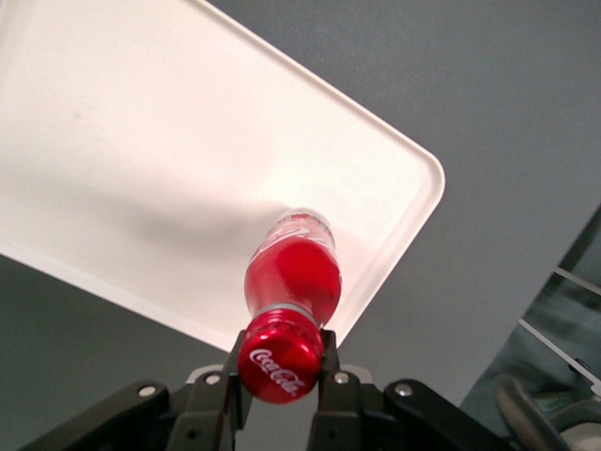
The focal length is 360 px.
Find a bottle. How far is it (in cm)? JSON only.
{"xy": [293, 272], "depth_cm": 15.5}
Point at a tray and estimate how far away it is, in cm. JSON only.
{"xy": [161, 133], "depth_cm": 28.1}
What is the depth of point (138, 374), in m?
0.341
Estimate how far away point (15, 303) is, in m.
0.306
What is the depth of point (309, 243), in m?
0.168
